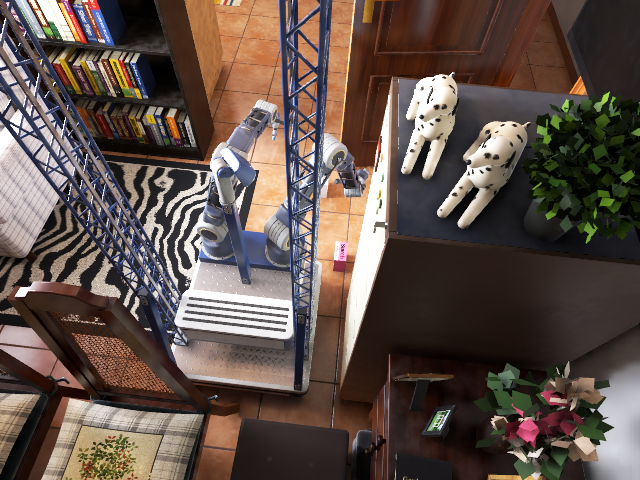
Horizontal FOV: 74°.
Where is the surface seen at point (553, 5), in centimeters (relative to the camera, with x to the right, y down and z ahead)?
(196.8, -197.6, 358.4)

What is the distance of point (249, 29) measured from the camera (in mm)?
3382

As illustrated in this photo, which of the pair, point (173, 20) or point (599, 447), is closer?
point (599, 447)

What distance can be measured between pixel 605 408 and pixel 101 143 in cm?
274.8

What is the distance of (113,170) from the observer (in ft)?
8.365

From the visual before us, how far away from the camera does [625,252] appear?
2.542 ft

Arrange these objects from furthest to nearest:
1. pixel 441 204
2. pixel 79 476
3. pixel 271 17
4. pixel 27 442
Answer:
pixel 271 17 → pixel 27 442 → pixel 79 476 → pixel 441 204

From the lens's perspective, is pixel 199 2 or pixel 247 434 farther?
pixel 199 2

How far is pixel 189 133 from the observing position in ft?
8.143

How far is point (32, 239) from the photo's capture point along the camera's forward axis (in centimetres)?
211.6

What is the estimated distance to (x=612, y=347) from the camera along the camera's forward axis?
1050mm

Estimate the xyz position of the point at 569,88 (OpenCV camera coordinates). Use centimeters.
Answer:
(182.6, -110.9, 311.3)

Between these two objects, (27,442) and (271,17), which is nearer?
(27,442)

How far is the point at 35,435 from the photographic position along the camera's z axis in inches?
54.82

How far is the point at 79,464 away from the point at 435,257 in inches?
46.01

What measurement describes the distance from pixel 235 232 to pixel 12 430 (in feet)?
2.961

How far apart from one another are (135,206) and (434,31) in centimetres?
179.9

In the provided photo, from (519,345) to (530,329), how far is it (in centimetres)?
11.5

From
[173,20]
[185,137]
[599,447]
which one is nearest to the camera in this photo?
[599,447]

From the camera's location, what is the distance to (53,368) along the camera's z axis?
1923 mm

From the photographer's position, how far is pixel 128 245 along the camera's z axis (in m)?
1.169

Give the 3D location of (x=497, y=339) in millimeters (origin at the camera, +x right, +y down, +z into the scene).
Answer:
(468, 263, 1122)

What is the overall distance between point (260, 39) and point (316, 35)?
443 mm
